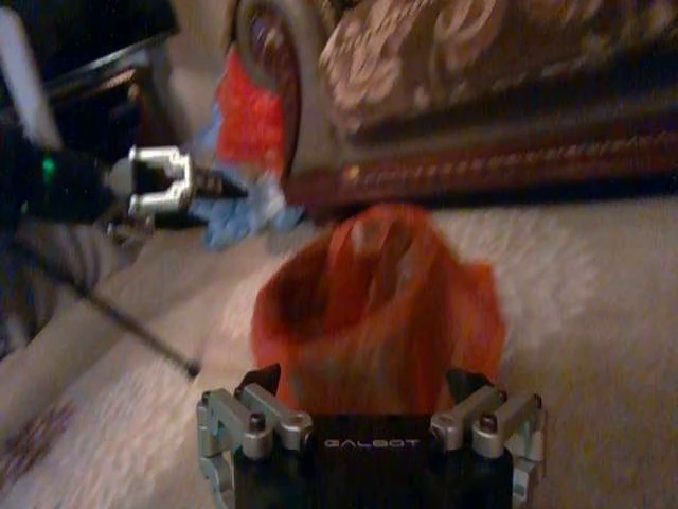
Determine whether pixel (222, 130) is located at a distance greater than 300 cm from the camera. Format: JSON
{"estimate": false}
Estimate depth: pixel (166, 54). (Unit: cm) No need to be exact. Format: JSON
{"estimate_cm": 218}
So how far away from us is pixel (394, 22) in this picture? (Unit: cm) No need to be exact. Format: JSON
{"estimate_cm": 75}
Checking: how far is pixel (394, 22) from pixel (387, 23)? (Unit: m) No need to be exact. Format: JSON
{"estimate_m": 0.02}
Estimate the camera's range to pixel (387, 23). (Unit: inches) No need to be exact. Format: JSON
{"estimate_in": 30}
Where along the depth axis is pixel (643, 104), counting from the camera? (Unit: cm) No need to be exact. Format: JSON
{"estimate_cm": 65}
